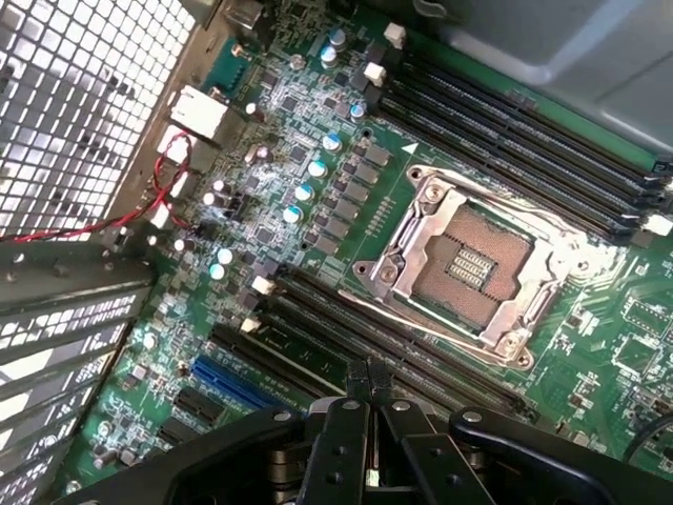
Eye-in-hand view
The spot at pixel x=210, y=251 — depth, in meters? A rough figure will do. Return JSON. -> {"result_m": 0.22}
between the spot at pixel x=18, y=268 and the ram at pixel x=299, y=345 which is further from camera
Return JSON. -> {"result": "ram at pixel x=299, y=345"}
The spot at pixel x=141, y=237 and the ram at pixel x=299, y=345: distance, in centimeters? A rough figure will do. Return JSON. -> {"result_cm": 10}
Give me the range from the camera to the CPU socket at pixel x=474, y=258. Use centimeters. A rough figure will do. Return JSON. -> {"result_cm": 21}
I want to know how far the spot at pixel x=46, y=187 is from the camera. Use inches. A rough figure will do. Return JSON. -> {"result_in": 6}
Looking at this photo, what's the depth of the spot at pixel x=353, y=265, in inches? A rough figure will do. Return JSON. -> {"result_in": 8}
